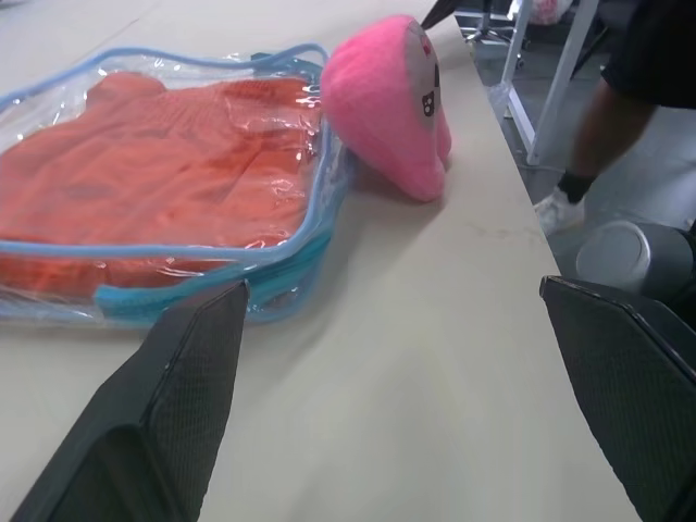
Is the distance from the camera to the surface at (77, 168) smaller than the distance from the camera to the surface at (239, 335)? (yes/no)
No

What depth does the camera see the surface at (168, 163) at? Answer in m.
0.225 metres

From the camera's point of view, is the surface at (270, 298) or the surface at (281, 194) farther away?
The surface at (281, 194)

